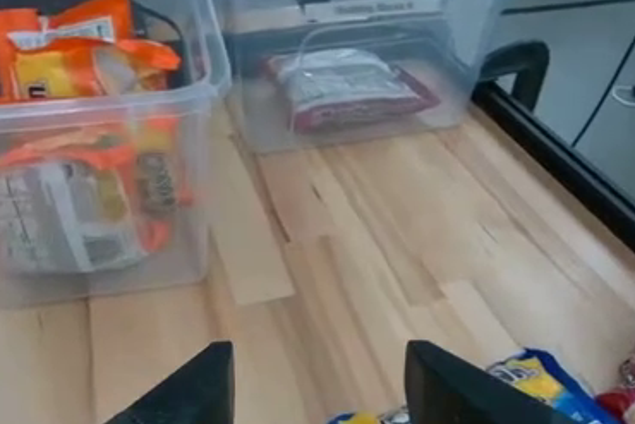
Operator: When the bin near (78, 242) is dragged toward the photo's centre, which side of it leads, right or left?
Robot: Right
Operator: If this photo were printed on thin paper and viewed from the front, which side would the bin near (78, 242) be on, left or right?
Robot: Left
